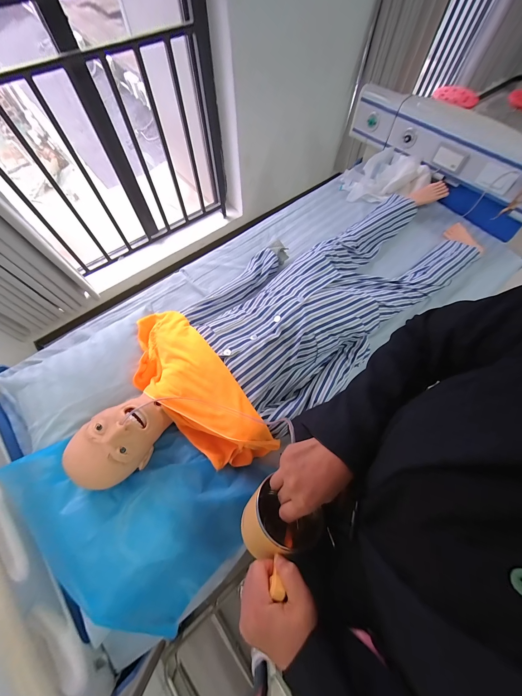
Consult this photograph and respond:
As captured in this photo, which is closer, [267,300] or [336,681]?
[336,681]

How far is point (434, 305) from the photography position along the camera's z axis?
3.248ft

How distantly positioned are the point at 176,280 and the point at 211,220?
2.748ft

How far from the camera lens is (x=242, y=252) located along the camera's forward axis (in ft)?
3.572

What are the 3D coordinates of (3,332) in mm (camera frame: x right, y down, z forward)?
(-1197, -74, 1174)

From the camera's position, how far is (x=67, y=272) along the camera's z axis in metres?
1.210

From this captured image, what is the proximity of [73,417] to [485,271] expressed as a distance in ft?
5.040

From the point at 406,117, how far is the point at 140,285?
1.607 meters

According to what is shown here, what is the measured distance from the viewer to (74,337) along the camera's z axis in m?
0.885

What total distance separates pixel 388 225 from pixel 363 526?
1178 millimetres

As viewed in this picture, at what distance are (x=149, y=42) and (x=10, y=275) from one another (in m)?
1.049

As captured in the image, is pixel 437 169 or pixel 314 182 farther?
pixel 314 182

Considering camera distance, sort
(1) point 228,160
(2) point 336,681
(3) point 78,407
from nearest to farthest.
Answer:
(2) point 336,681
(3) point 78,407
(1) point 228,160

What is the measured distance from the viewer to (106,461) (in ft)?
1.701

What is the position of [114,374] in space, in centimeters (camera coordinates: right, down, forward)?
(-39.5, 7.1, 67.9)

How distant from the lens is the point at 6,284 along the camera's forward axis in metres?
1.067

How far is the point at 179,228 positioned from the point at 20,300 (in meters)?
0.873

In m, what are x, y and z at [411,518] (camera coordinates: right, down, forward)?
(0.116, 0.132, 0.195)

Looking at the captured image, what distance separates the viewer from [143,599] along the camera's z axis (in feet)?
1.765

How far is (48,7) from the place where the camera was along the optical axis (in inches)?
30.26

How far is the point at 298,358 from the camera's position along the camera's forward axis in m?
0.778

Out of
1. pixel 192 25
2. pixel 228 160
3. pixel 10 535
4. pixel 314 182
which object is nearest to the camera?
pixel 10 535
